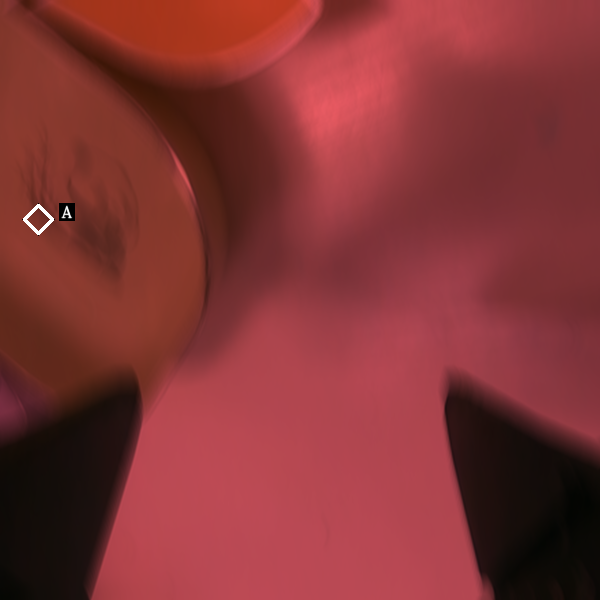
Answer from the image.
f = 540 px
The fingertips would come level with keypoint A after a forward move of ten centimetres.
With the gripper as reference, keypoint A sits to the left.
